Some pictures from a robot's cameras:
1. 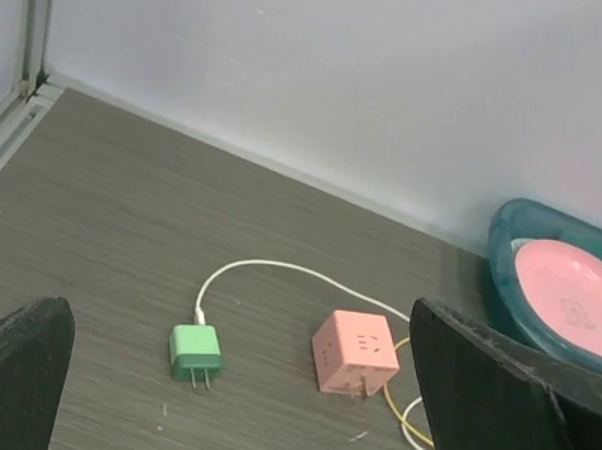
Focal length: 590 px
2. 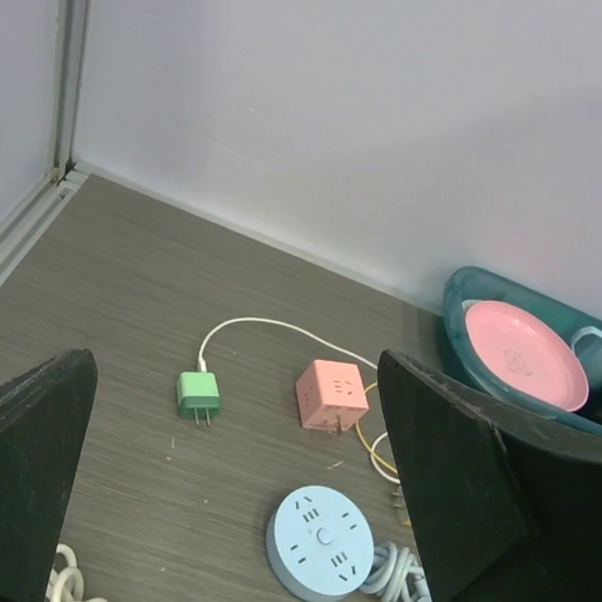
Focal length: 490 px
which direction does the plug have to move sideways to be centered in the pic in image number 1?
right
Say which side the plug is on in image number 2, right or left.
left
